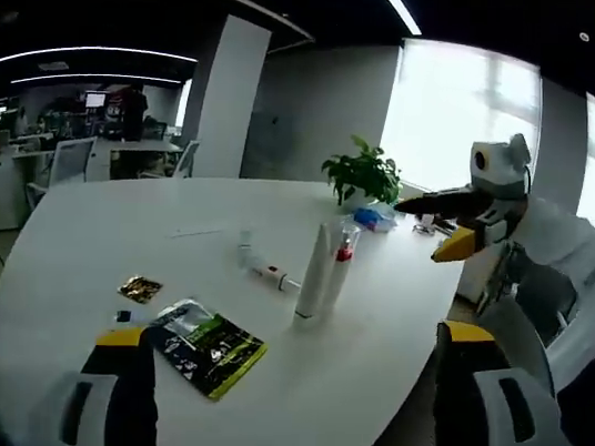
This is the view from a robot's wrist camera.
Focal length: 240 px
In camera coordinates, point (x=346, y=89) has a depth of 267.8 centimeters.
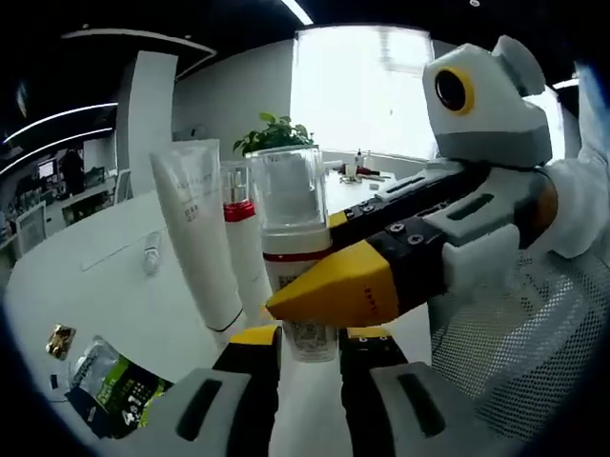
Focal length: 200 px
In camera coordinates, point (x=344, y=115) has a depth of 210.4 centimeters.
